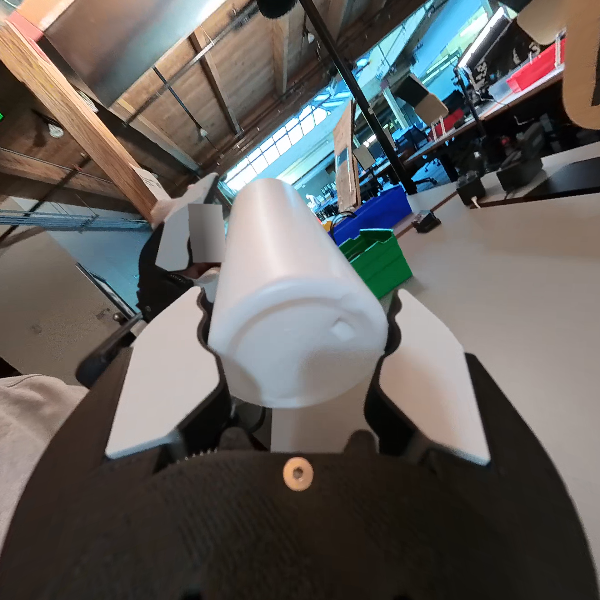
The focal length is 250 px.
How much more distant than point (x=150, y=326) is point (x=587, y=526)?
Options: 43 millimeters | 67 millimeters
43 millimeters
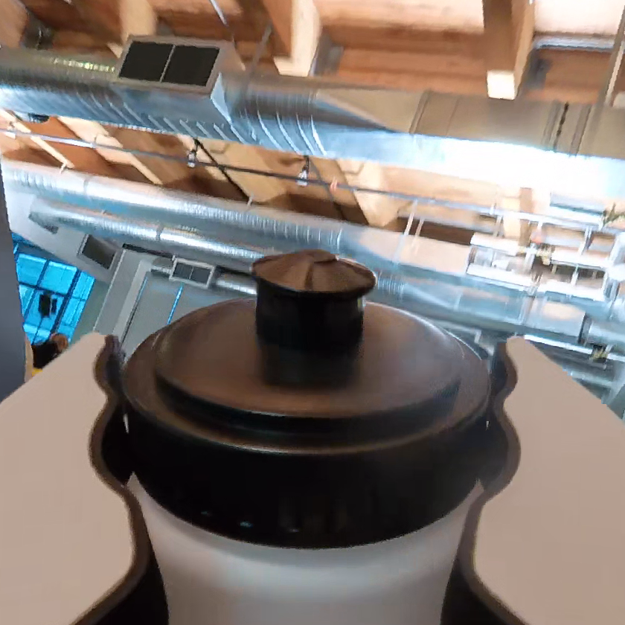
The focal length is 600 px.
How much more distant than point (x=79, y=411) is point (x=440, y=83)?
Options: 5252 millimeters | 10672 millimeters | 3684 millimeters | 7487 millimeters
3684 millimeters
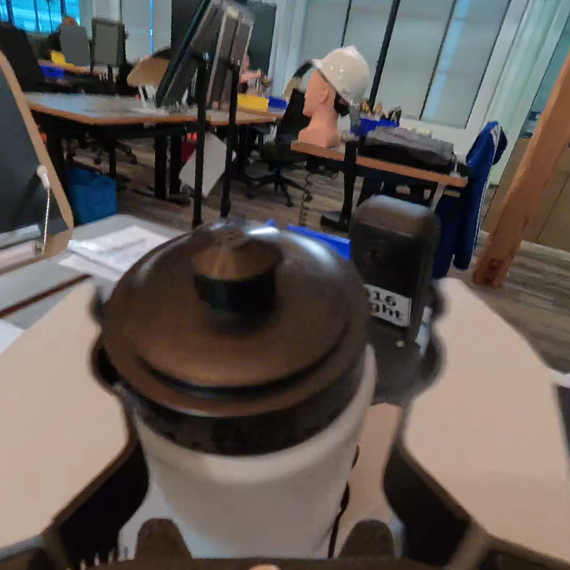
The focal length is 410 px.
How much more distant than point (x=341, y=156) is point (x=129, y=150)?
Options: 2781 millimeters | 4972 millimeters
2781 millimeters
